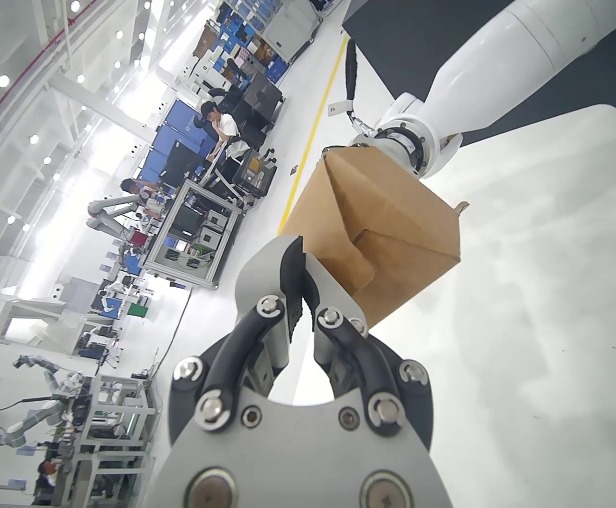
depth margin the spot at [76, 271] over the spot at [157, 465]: 3.9 m
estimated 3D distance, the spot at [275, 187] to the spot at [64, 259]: 7.2 m
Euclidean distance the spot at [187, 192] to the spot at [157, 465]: 3.4 m
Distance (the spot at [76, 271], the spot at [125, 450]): 5.9 m
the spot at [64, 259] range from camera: 6.1 m
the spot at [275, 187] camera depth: 2.9 m
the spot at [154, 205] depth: 3.3 m
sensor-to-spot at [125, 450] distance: 2.7 m
